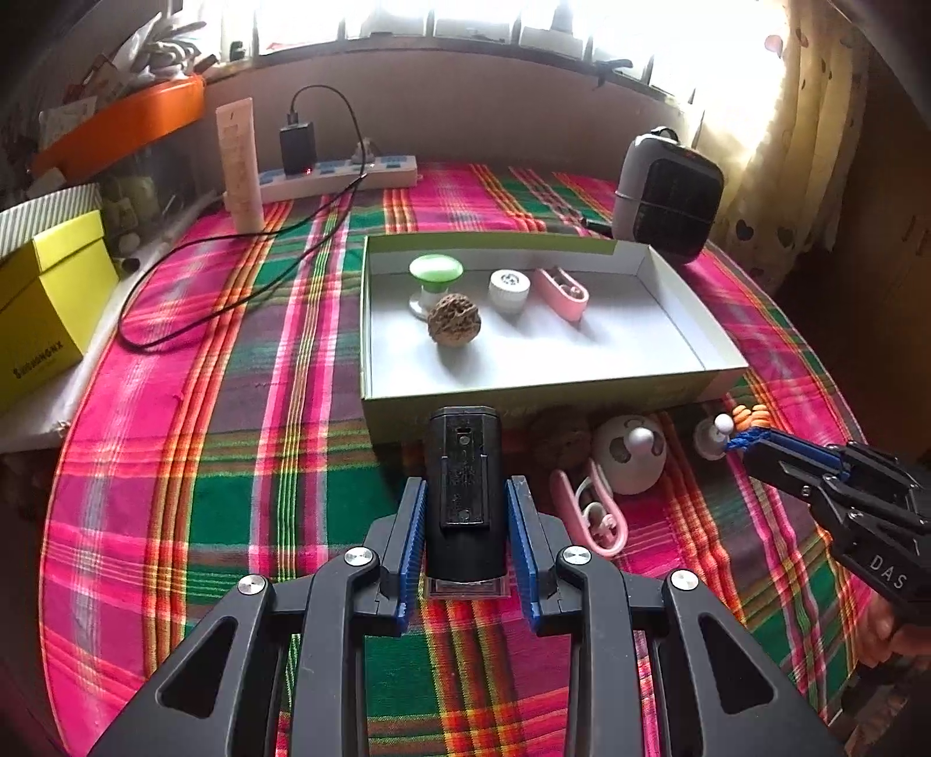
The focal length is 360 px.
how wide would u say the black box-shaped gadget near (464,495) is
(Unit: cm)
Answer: 2.5 cm
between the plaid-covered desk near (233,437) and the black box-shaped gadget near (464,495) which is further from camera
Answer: the plaid-covered desk
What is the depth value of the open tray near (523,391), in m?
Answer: 0.155 m
